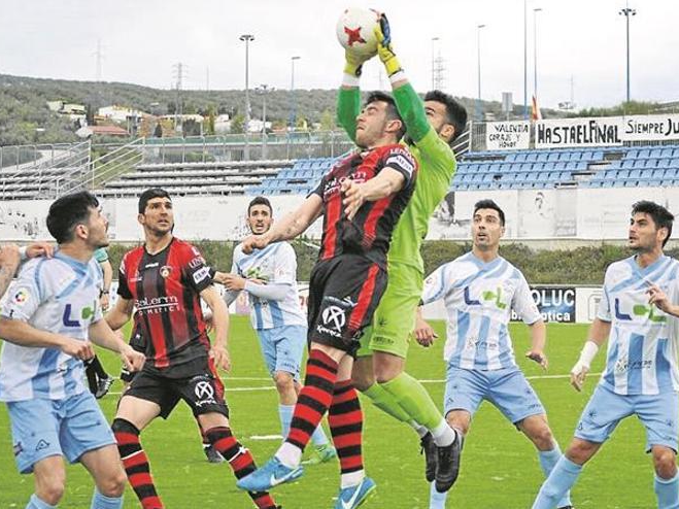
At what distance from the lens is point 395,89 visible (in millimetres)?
9327

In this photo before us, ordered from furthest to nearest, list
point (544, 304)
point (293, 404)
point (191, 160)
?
1. point (191, 160)
2. point (544, 304)
3. point (293, 404)

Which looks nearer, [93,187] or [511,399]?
[511,399]

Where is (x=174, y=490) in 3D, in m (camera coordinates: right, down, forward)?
(-1.59, 2.29, 14.00)

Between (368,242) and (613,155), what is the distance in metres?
55.6

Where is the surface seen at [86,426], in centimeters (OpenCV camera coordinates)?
(-173, 117, 988)

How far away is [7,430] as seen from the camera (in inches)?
753

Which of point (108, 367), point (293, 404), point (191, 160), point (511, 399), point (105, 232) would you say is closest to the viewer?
point (105, 232)

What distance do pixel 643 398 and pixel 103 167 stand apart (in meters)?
64.9

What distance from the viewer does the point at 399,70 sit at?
30.6ft

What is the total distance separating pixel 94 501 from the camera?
34.2 feet

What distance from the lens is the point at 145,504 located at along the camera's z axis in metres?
10.9

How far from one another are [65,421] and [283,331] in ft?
22.3

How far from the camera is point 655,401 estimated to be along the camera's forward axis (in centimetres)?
1131

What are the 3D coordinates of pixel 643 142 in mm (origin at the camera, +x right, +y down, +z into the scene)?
(13453, -4948, 64027)

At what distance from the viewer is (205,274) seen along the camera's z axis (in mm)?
11456

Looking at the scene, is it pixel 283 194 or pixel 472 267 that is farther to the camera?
pixel 283 194

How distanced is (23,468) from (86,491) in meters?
4.44

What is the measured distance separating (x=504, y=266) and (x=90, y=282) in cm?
445

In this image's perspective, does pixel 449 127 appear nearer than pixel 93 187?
Yes

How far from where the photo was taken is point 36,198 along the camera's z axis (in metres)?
69.7

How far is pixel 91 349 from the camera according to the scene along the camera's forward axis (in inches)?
372

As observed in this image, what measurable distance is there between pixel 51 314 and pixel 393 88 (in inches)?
110
